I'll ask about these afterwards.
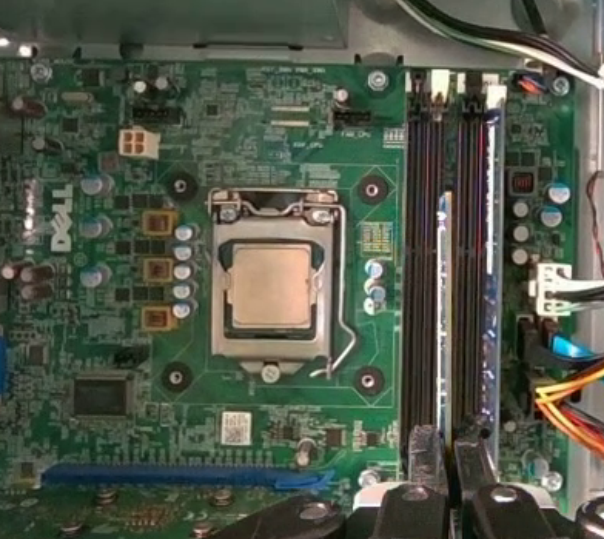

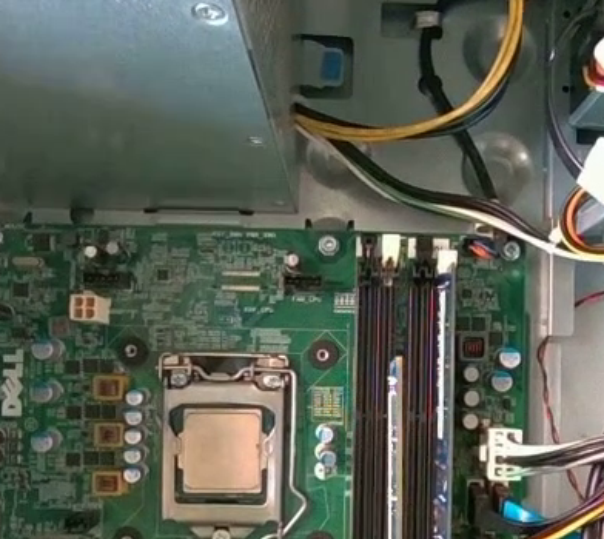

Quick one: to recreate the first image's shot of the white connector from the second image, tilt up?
no

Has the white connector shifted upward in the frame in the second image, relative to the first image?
no

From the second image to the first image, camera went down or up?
down

